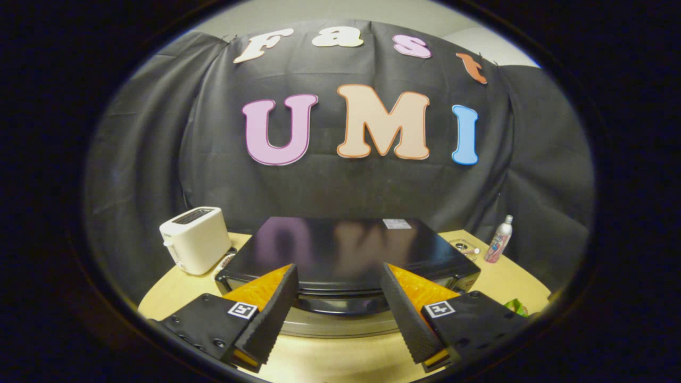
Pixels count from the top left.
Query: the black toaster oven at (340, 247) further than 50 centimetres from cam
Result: Nope
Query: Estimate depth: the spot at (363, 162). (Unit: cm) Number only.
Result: 60
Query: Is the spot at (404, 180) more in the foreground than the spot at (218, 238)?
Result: Nope
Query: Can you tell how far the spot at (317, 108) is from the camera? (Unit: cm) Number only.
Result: 53
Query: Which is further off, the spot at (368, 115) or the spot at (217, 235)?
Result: spot at (368, 115)
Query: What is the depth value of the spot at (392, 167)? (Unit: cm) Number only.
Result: 61
